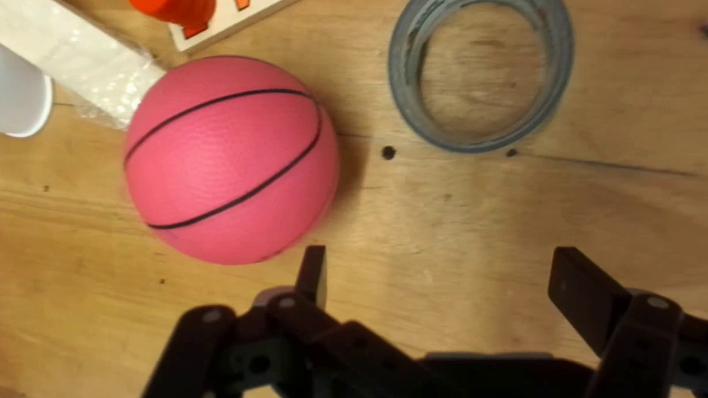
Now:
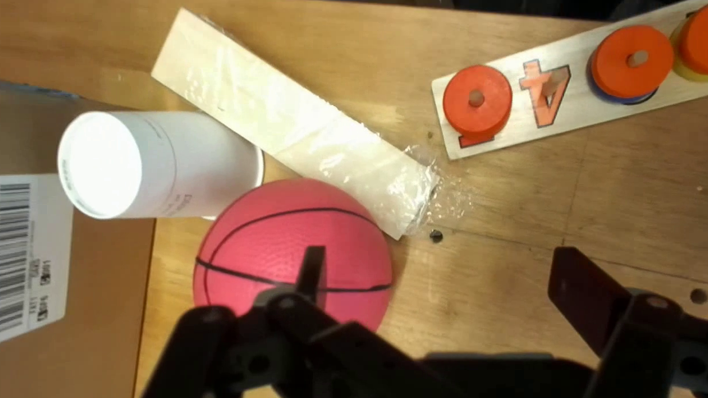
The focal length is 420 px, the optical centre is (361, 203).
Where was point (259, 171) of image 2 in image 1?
[47, 87]
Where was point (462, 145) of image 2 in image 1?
[186, 37]
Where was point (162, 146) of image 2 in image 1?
out of view
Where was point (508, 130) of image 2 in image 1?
[218, 16]
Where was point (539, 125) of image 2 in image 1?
[239, 7]
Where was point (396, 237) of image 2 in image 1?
hidden
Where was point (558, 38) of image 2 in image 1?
out of view
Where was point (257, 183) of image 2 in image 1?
[47, 98]
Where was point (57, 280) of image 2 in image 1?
out of view
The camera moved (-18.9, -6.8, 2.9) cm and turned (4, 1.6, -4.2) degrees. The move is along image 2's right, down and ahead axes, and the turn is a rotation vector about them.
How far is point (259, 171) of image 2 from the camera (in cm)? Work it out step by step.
Same point in image 1: (47, 87)
Lens distortion: small
Corrected for the turn = (47, 87) rotated by (-4, -1.6, 4.2) degrees = (43, 93)
Shift in x = 43 − 259 = -216 px
Pixels from centre = 43 − 361 = -318 px
Depth = (focal length × move right − pixels from centre × move ahead) / shift = (420 × (-18.9) − (-318) × 2.9) / (-216) = (-7938 − (-922.2)) / (-216) = -7015.8 / (-216) = 32.5 cm
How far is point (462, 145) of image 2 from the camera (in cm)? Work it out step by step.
Same point in image 1: (186, 37)
Lens distortion: small
Corrected for the turn = (186, 37) rotated by (-4, -1.6, 4.2) degrees = (188, 56)
Shift in x = 188 − 462 = -274 px
Pixels from centre = 188 − 361 = -173 px
Depth = (focal length × move right − pixels from centre × move ahead) / shift = (420 × (-18.9) − (-173) × 2.9) / (-274) = (-7938 − (-501.7)) / (-274) = -7436.3 / (-274) = 27.1 cm
